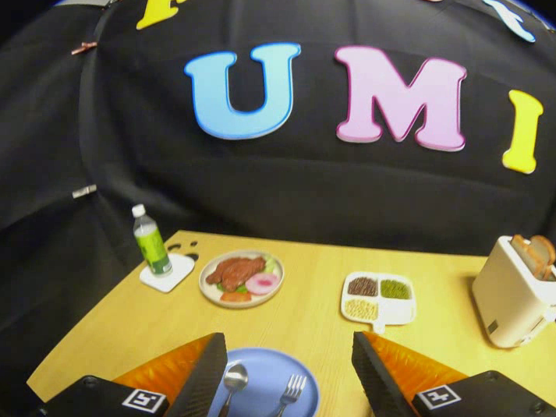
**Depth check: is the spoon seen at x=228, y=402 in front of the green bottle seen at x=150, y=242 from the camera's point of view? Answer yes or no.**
yes

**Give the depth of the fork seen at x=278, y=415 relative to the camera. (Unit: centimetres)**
23.5 centimetres

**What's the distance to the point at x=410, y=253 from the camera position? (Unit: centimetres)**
66.6 centimetres

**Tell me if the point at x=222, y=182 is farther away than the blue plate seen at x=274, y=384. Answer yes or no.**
yes

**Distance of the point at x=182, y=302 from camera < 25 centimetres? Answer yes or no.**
no

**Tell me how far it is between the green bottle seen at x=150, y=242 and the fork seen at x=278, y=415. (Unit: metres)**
0.501 metres

